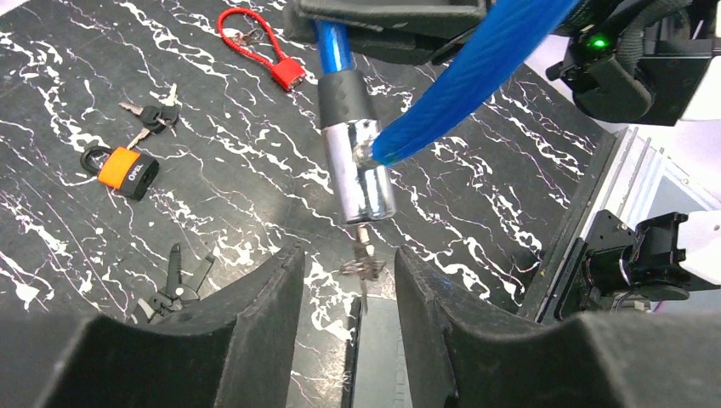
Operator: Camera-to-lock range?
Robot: about 37.8cm
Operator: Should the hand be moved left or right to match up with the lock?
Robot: left
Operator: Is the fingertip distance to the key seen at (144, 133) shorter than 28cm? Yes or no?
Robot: no
